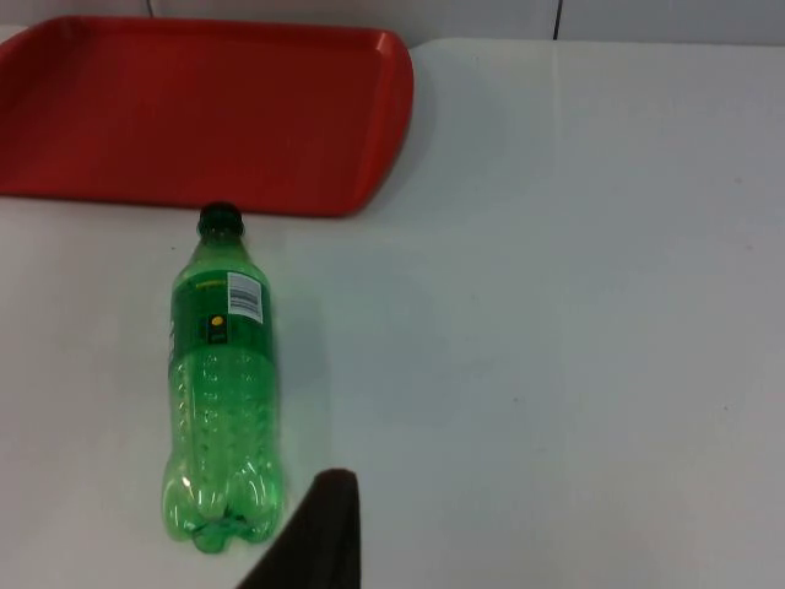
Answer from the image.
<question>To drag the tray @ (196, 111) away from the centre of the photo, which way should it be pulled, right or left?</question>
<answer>left</answer>
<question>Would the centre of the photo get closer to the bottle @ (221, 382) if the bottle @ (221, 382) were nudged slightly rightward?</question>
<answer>yes</answer>
